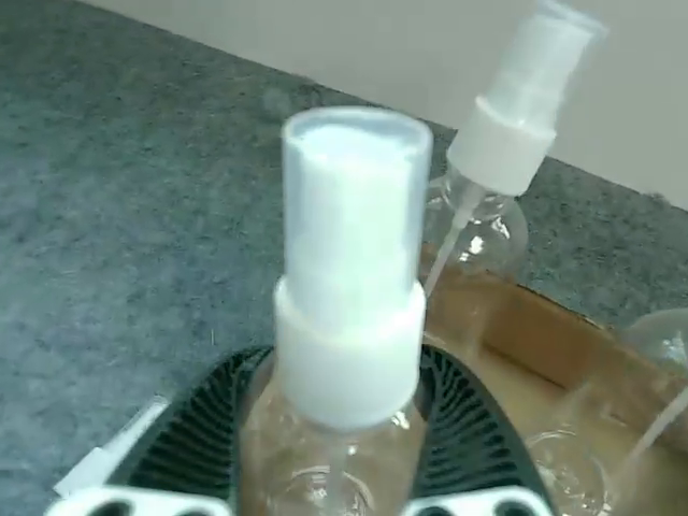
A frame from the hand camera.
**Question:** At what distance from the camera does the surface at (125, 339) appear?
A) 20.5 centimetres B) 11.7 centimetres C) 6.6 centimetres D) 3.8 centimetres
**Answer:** A

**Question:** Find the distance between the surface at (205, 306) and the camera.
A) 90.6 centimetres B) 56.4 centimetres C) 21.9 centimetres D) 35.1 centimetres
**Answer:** C

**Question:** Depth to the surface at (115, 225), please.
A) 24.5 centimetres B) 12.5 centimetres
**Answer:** A

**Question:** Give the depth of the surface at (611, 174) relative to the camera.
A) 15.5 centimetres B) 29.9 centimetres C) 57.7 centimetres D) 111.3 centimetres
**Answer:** B

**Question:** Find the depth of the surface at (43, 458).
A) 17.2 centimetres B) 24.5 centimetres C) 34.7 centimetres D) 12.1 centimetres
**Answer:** A

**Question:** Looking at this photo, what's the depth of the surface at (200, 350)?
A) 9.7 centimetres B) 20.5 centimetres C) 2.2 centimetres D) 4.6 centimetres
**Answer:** B

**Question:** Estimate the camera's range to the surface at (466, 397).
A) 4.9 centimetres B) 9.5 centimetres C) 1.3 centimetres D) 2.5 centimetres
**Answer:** B

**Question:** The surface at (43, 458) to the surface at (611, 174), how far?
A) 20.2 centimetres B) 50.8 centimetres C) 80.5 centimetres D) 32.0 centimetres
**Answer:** D

